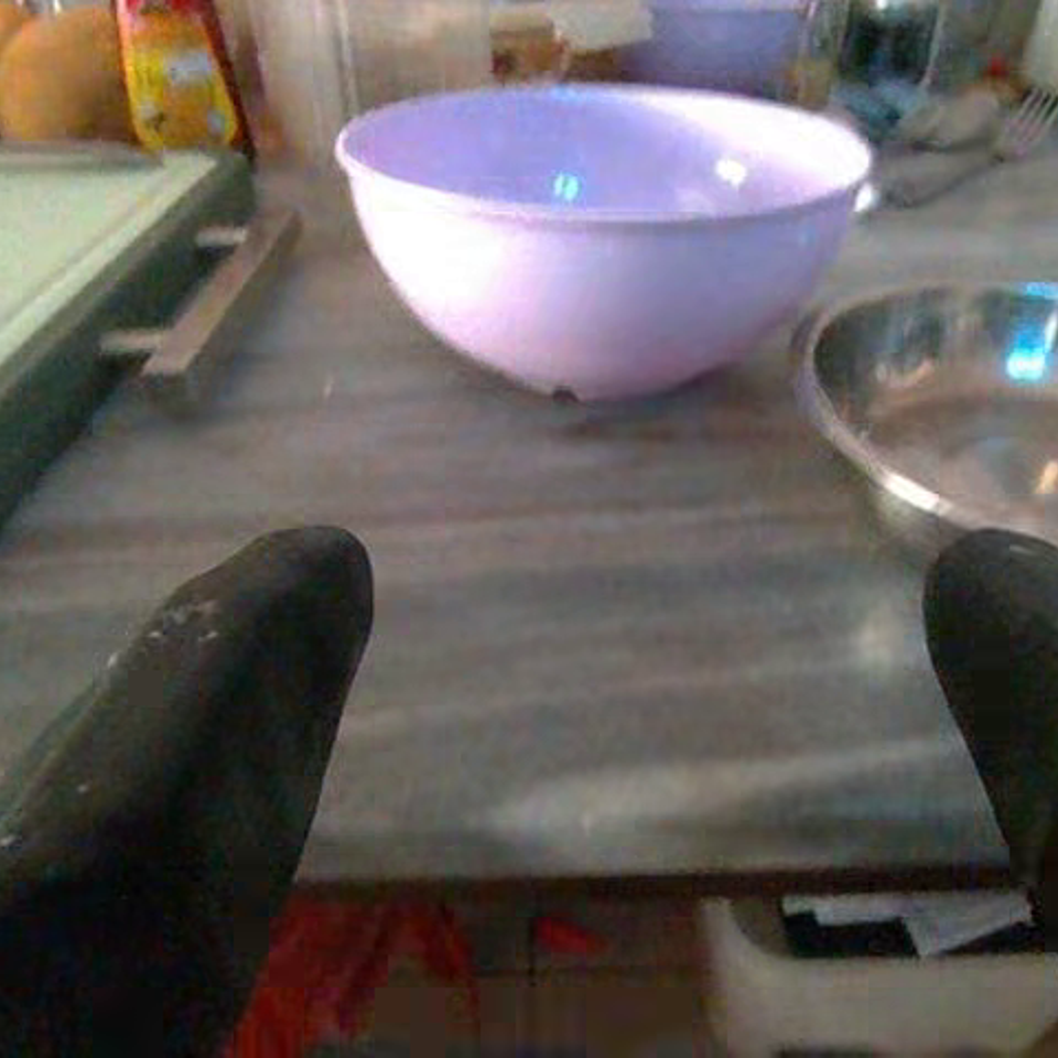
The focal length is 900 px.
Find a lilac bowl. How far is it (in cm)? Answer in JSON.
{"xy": [602, 241], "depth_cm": 19.6}
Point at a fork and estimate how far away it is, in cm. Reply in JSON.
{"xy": [1030, 122], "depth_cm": 53.7}
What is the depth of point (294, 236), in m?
0.35
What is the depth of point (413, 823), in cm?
15.3
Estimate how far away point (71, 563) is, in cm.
19.7
